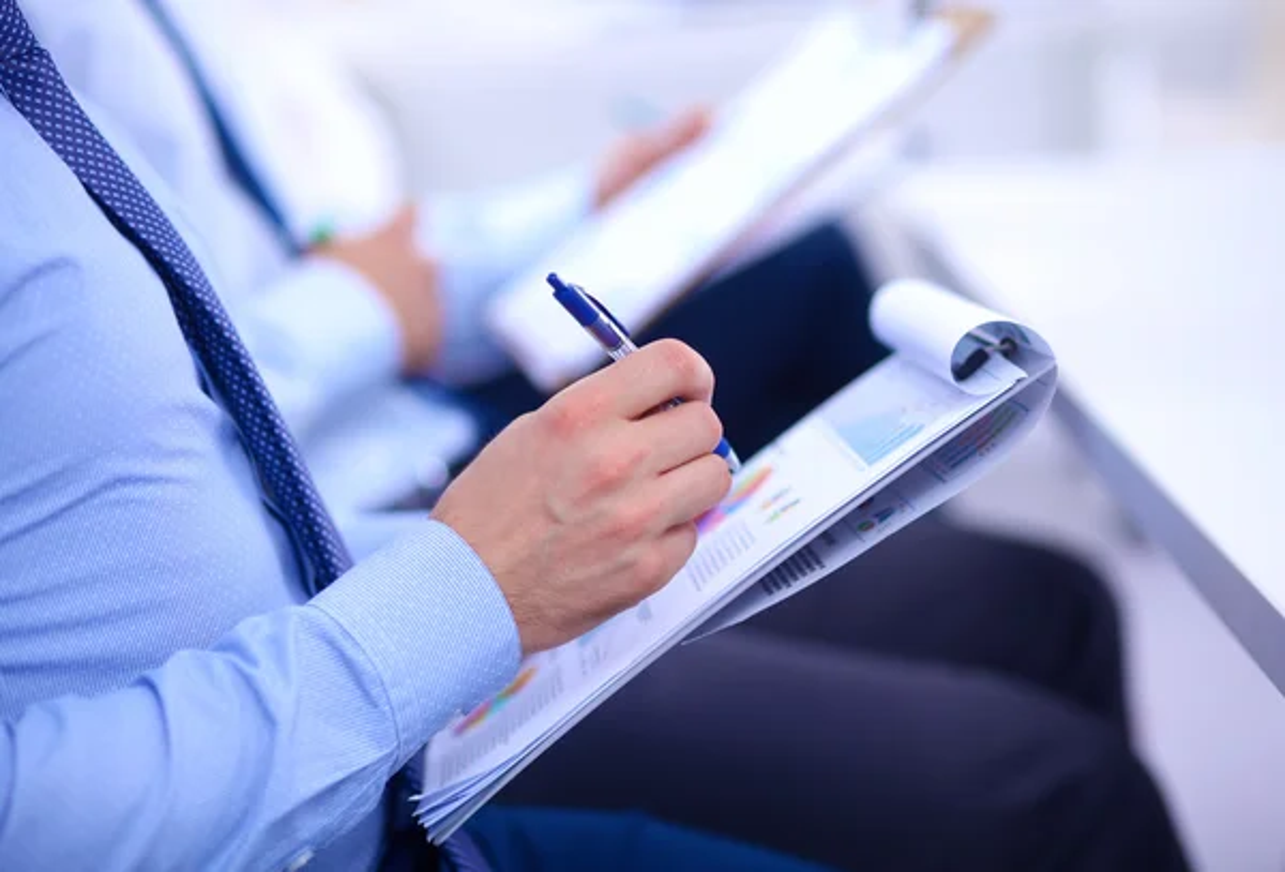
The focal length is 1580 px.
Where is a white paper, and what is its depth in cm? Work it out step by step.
Position in the image: (772, 532)
Edges: (416, 810), (1029, 331)
Apparent span = sqrt((1029 - 416)**2 + (810 - 331)**2) = 778 px
Real span ~ 27.6 cm
Depth = focal length * real span / apparent span = 1580 * 27.6 / 778 = 56.1 cm
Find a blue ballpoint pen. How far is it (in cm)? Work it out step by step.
Position in the image: (615, 339)
Edges: (549, 275), (739, 470)
Apparent span = sqrt((739 - 549)**2 + (470 - 275)**2) = 272 px
Real span ~ 9.3 cm
Depth = focal length * real span / apparent span = 1580 * 9.3 / 272 = 54.0 cm
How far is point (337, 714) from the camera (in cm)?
51.2
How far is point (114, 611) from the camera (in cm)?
51.6
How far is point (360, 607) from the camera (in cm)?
52.2
